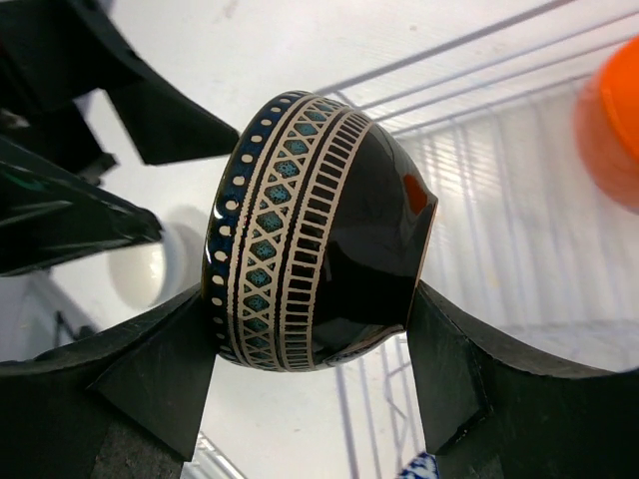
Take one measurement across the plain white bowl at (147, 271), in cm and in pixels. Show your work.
Actual size: about 10.5 cm
Edges: (114, 288), (184, 252)
Size in pixels = sqrt((184 - 114)^2 + (288 - 252)^2) = 79 px
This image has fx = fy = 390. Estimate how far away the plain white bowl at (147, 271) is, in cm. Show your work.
Distance from the camera = focal length * actual size / size in pixels = 390 * 10.5 / 79 = 51.8 cm
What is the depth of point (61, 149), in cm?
22.2
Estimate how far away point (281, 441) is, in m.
0.464
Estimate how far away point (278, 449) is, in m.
0.466
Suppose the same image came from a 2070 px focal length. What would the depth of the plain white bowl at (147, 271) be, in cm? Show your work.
Distance from the camera = focal length * actual size / size in pixels = 2070 * 10.5 / 79 = 275.1 cm
